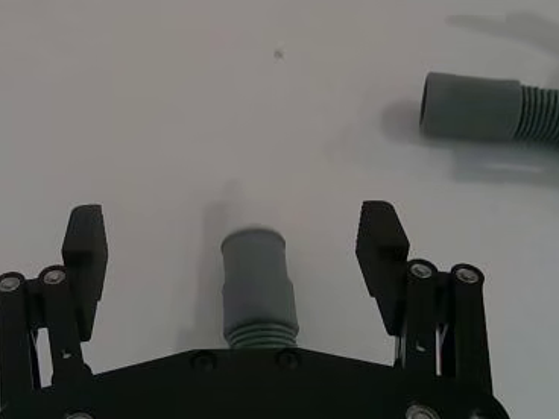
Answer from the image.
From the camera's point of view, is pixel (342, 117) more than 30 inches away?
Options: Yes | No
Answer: No
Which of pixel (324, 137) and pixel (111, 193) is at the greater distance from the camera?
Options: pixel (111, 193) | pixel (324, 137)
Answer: pixel (324, 137)
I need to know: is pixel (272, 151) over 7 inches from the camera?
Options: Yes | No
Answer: Yes
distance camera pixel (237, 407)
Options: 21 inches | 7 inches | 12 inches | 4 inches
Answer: 4 inches
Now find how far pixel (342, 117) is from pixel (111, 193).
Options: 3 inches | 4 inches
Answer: 4 inches
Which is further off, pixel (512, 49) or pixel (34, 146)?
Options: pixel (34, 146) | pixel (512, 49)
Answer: pixel (512, 49)
